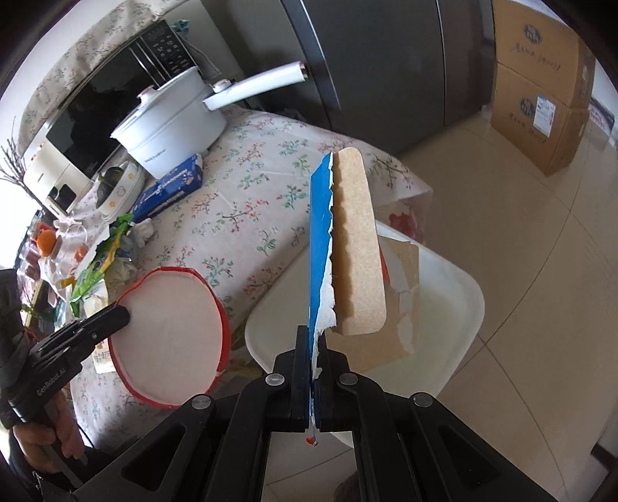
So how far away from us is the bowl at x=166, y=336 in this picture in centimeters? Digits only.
16
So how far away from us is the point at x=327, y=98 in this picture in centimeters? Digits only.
42
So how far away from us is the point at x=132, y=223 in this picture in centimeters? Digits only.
37
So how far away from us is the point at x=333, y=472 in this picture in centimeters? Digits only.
38
